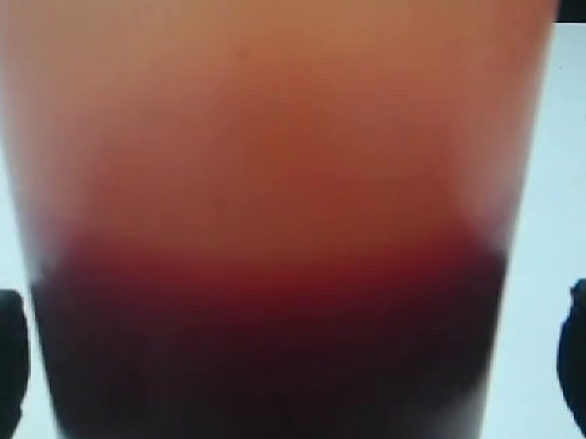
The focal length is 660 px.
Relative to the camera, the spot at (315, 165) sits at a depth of 6.0 cm.
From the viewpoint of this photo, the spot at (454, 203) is 6.9 cm away.
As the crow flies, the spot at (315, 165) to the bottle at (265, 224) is 0.8 cm.
